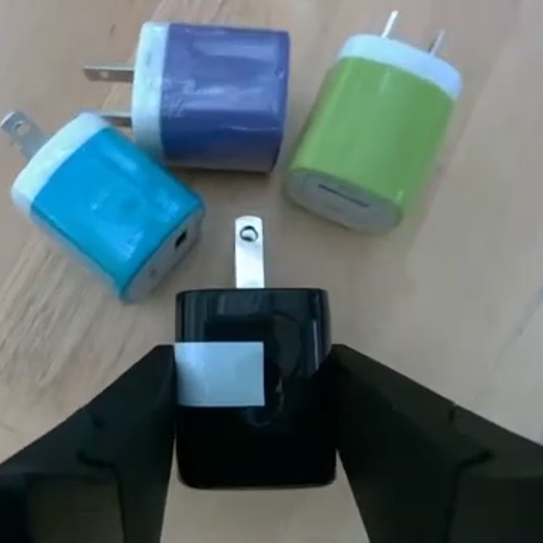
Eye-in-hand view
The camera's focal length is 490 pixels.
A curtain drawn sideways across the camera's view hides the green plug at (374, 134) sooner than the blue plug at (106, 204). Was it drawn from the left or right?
right
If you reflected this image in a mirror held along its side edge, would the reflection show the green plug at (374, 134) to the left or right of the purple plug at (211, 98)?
left
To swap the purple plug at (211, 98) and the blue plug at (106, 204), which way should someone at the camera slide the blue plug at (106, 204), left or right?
right
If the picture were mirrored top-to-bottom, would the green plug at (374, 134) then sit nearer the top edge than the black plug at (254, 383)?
no
